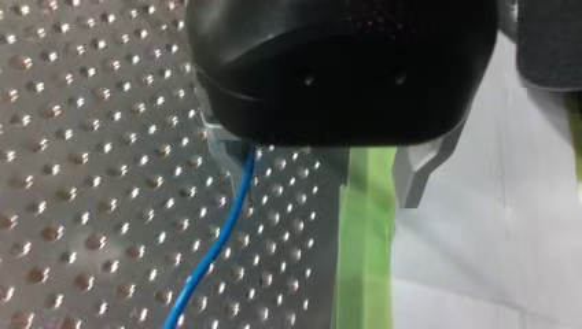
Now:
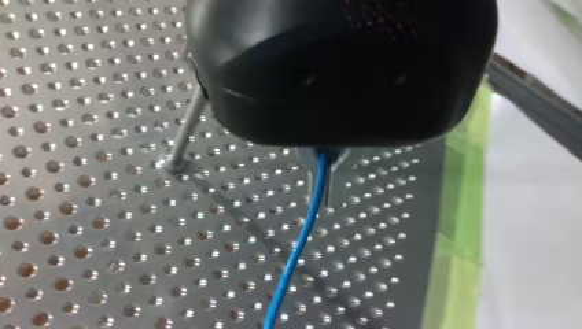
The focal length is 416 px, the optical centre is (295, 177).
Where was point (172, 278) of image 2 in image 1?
[87, 82]
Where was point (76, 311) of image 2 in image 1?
out of view
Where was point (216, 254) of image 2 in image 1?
[134, 61]
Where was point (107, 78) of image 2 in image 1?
out of view
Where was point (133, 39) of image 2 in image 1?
out of view
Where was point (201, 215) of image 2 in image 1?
[109, 21]
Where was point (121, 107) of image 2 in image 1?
out of view
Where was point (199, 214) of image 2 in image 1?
[107, 19]
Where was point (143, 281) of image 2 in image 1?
[53, 84]
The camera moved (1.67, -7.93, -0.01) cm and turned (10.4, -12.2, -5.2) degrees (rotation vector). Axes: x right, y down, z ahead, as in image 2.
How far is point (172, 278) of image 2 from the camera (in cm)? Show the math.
In image 1: (87, 82)
Lens distortion: small
Without the rotation = (87, 82) rotated by (-10.4, 12.2, 5.2) degrees = (197, 151)
Disparity in y = 151 - 278 = -127 px
Pixels from centre = 151 - 177 = -26 px
Depth = (focal length × move down - pixels from centre × move ahead) / disparity = (416 × (-7.93) - (-26) × (-0.01)) / (-127) = (-3298.88 - 0.26) / (-127) = -3299.14 / (-127) = 26.0 cm
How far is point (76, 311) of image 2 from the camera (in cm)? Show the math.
In image 1: out of view, so can't triangulate
Depth by eye ≈ 23.2 cm
